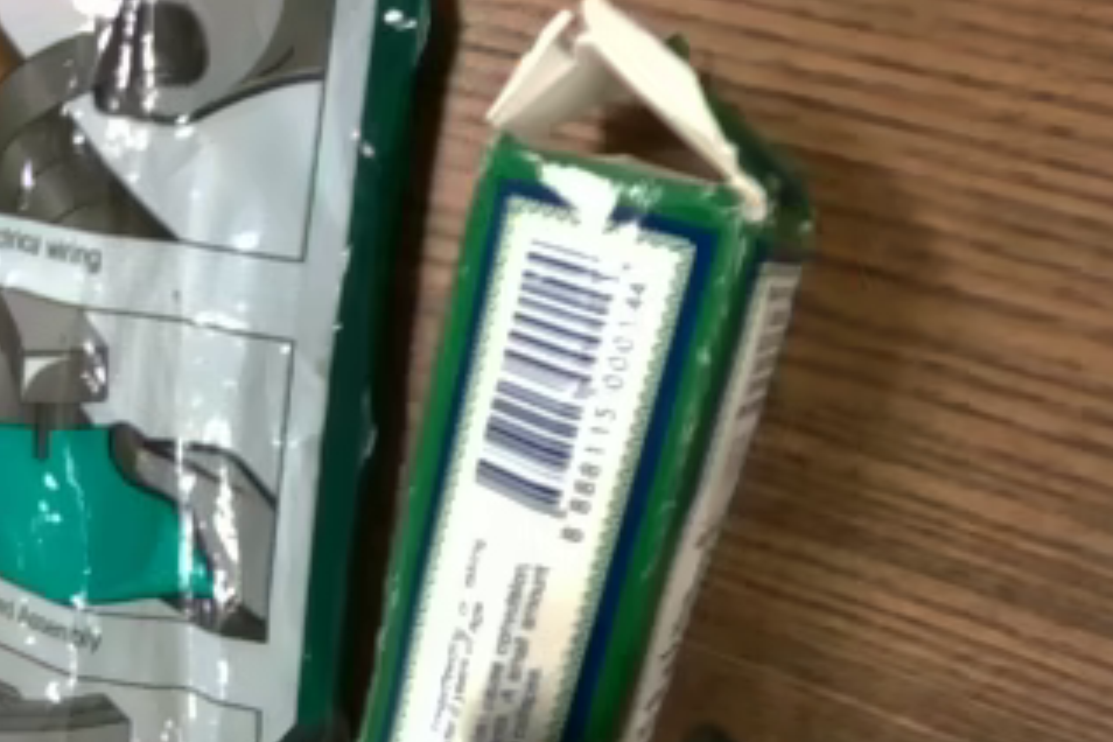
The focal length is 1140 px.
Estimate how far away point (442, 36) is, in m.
0.135
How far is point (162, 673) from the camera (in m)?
0.143
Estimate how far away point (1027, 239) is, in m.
0.118
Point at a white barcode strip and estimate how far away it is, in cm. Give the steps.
Location: (558, 337)
Edges: (511, 497), (576, 250)
Span in pixels = sqrt((576 - 511)**2 + (497 - 250)**2) = 255 px
True span ~ 2.3 cm
Depth = focal length * true span / span in pixels = 1140 * 2.3 / 255 = 10.3 cm
